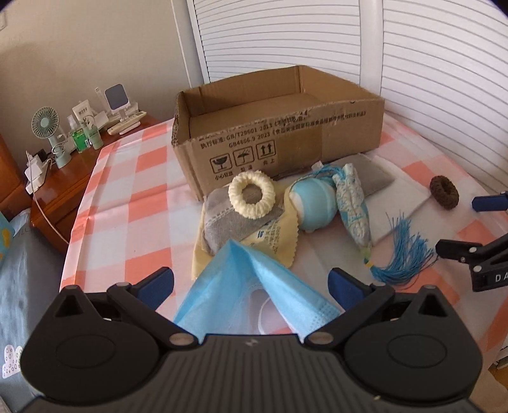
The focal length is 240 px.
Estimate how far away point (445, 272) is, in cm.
15.5
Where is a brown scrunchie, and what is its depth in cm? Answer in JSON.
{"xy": [445, 192], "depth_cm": 19.4}
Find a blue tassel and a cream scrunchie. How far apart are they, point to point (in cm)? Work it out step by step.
Blue tassel: at (411, 257), depth ~ 17.7 cm
Cream scrunchie: at (253, 211), depth ~ 20.3 cm
Gap in the image plane ~ 15.1 cm
Depth gap = 20.3 - 17.7 = 2.6 cm
Total distance = sqrt(gap in the image plane**2 + depth gap**2) = sqrt(15.1**2 + 2.6**2) = 15.3 cm
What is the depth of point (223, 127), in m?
0.370
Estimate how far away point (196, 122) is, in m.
0.402
